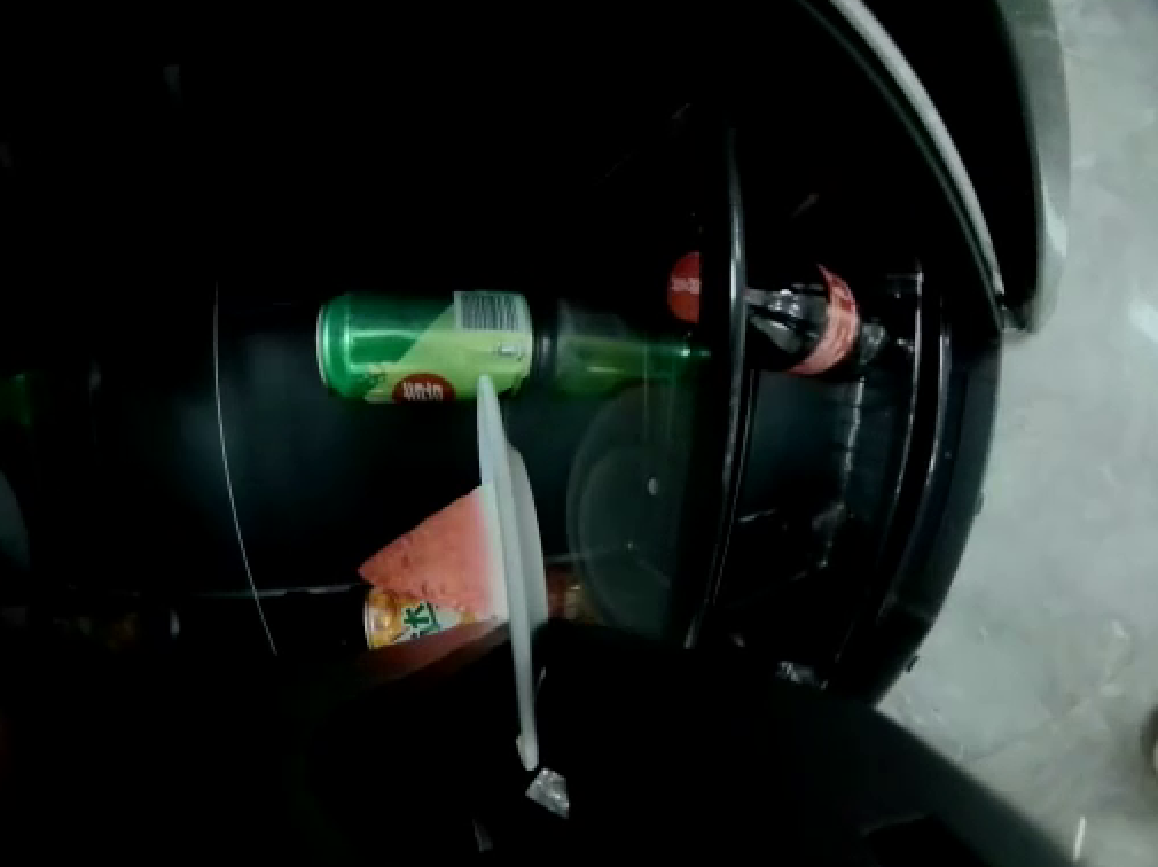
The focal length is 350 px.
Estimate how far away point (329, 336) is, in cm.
15.0
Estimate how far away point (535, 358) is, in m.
0.19
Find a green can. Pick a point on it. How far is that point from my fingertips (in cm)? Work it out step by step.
Where the fingertips would meet: at (525, 619), depth ≈ 10.7 cm
Green can: at (388, 349), depth ≈ 15.9 cm
Ahead = object depth - fingertip depth = 15.9 - 10.7 = 5.2 cm
Right of the fingertips ≈ -7.1 cm
Down from the fingertips ≈ -10.6 cm
Straight-line distance = √(ahead² + right² + down²) = √(5.2² + (-7.1)² + (-10.6)²) = 13.8 cm
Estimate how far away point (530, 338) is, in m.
0.18
